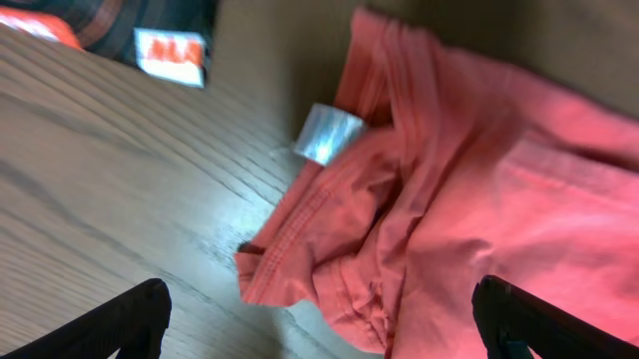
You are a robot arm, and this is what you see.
What's the grasp width for the orange-and-white tag seen at x=170, y=50?
1.3 in
For this image, determine the depth of the orange-and-white tag seen at x=170, y=50.
6.7 in
